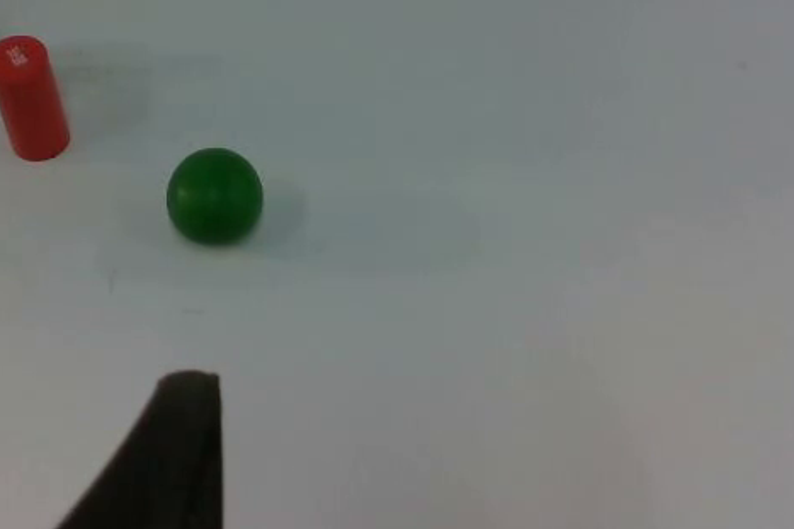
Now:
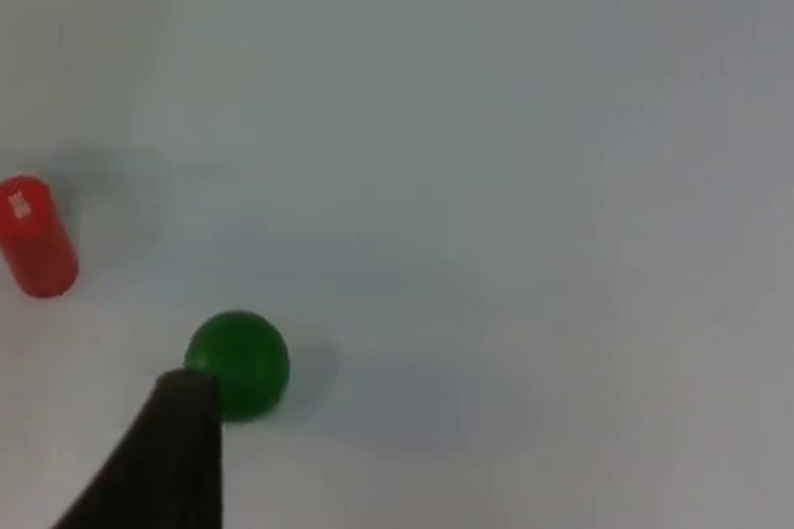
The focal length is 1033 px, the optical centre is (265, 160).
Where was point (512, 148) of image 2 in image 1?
[464, 41]
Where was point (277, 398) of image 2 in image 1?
[251, 227]
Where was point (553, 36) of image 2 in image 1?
out of view
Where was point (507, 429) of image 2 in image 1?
[461, 256]
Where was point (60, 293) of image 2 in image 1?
[52, 156]
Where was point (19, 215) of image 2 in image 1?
[17, 63]
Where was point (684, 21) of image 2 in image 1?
out of view
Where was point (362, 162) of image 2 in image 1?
[328, 54]
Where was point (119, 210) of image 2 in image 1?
[106, 94]
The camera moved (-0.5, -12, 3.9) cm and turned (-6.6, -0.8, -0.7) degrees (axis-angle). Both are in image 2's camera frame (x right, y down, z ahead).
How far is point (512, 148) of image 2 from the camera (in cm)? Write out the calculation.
Same point in image 1: (464, 41)
Lens distortion: small
Corrected for the turn = (464, 41) rotated by (6.6, 0.8, 0.7) degrees = (485, -80)
Disparity in y = -80 - 148 = -228 px
Pixels from centre = -80 - 160 = -240 px
Depth = (focal length · move down - pixels from centre · move ahead) / disparity = (1033 · (-12) - (-240) · 3.9) / (-228) = (-12396 - (-936)) / (-228) = -11460 / (-228) = 50.3 cm
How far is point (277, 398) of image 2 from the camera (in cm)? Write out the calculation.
Same point in image 1: (251, 227)
Lens distortion: small
Corrected for the turn = (251, 227) rotated by (6.6, 0.8, 0.7) degrees = (265, 108)
Disparity in y = 108 - 398 = -290 px
Pixels from centre = 108 - 160 = -52 px
Depth = (focal length · move down - pixels from centre · move ahead) / disparity = (1033 · (-12) - (-52) · 3.9) / (-290) = (-12396 - (-202.8)) / (-290) = -12193.2 / (-290) = 42.0 cm
